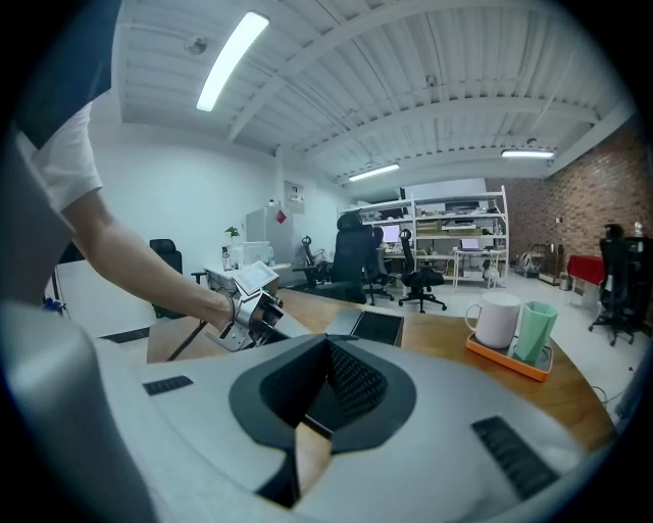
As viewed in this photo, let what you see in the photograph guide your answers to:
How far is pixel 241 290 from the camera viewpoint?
234 mm

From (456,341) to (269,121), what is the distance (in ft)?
9.87

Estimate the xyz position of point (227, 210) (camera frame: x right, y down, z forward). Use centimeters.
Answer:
(-150.3, -70.1, 198.5)

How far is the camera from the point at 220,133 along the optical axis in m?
1.74

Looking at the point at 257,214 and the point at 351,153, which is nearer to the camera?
the point at 257,214

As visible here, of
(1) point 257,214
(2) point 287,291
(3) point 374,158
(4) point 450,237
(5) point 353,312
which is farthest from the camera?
(3) point 374,158

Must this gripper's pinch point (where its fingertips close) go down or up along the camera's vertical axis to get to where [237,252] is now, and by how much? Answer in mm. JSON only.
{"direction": "up", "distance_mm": 106}

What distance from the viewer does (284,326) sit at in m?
0.22

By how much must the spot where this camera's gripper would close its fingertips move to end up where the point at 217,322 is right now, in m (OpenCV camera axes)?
(-0.187, 0.059, 0.118)

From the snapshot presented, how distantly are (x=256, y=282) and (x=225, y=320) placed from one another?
0.290 feet

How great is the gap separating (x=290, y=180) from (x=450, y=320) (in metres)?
2.99

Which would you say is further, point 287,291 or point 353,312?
point 287,291

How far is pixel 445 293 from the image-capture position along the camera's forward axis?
2.23 meters

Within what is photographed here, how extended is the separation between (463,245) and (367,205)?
2268 millimetres

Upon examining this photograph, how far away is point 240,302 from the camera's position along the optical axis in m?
0.22

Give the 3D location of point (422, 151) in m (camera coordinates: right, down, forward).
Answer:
(2.028, -2.302, 2.630)

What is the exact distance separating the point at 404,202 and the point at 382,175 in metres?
1.11

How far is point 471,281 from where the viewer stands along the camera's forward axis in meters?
2.59

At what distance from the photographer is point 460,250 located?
231.3cm

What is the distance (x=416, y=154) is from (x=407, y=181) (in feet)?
2.24

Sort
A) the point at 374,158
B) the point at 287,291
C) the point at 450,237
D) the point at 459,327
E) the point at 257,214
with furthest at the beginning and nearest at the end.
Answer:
the point at 374,158
the point at 450,237
the point at 257,214
the point at 287,291
the point at 459,327

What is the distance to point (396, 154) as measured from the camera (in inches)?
113.52

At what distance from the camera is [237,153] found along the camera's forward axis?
200.7cm

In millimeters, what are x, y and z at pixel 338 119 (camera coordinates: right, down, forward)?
(144, -2148, 1897)

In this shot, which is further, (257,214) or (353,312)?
(257,214)

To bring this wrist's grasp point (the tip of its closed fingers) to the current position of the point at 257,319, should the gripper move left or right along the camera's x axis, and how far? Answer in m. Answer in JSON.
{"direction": "left", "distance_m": 0.106}

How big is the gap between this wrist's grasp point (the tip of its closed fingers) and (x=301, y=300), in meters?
0.56
